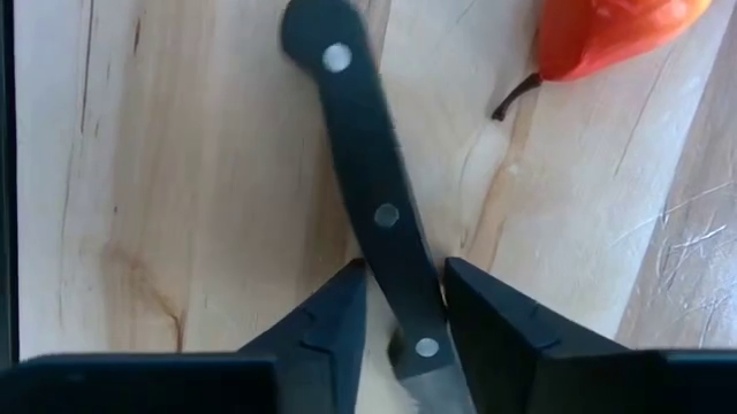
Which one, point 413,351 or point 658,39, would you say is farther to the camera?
point 413,351

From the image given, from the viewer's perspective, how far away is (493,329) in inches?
2.85

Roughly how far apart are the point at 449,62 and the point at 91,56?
3.60 inches

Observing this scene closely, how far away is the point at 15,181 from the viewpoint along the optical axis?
99 millimetres

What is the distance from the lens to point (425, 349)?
10.4cm

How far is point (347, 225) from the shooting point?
0.342 ft

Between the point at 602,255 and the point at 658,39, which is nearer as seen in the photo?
the point at 658,39

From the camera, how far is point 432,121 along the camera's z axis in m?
0.099

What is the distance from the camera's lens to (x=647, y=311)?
0.113 m

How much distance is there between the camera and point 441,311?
0.332 feet

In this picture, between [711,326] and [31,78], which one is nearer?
[31,78]

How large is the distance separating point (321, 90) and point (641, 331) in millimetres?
119

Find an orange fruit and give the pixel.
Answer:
(610, 29)

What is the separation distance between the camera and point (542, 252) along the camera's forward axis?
108 millimetres

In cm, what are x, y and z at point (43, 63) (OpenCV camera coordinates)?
(-8.5, -3.6, 9.3)

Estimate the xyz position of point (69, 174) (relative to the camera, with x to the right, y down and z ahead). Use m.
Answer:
(-0.083, -0.009, 0.099)

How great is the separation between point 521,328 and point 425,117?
0.190 ft

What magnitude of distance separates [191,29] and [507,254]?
0.104m

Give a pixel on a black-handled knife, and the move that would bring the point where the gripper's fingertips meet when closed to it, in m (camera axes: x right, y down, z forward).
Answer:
(369,173), offset (-0.012, -0.027, -0.020)
